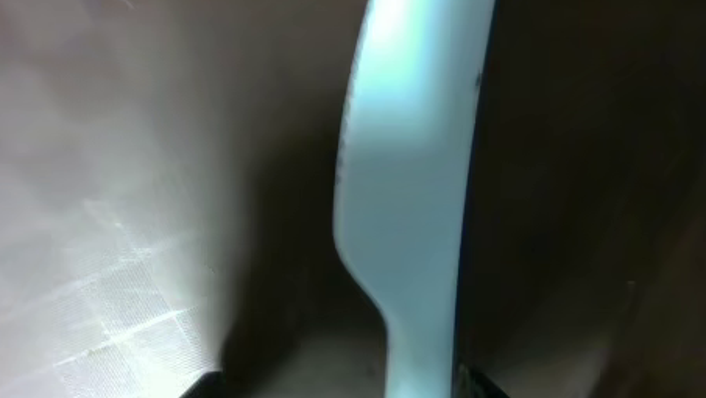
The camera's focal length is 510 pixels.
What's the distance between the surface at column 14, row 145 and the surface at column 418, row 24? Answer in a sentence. It's about 2.8 inches.
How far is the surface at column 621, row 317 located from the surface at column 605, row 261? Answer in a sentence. I get 0.5 inches.
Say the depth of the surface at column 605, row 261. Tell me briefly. Somewhere near 3.8 inches.
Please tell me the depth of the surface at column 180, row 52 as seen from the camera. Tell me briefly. About 3.3 inches.
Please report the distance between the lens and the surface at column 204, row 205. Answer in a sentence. It's about 3.5 inches away.
